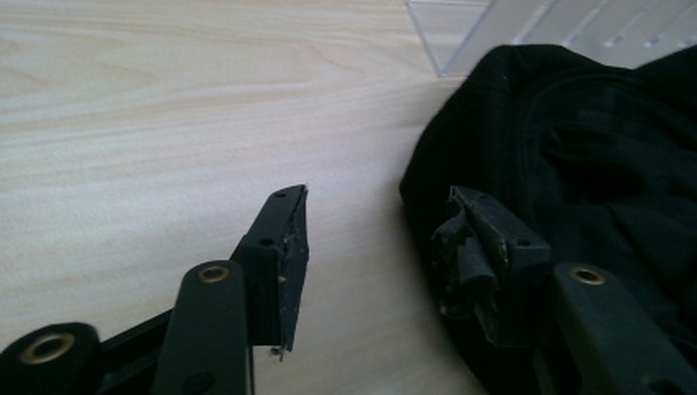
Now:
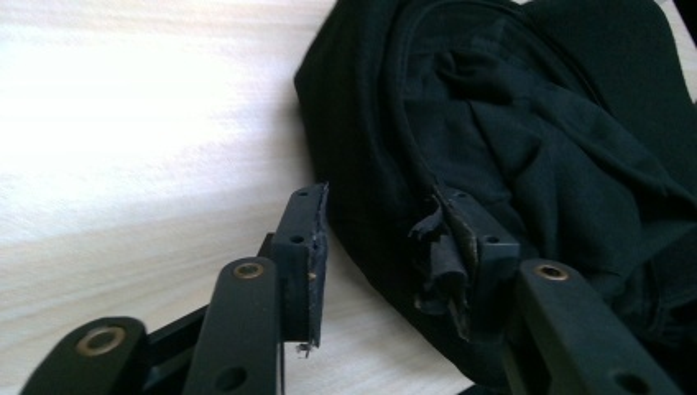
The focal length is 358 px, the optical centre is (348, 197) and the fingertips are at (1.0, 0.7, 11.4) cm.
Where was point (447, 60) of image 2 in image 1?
[554, 139]
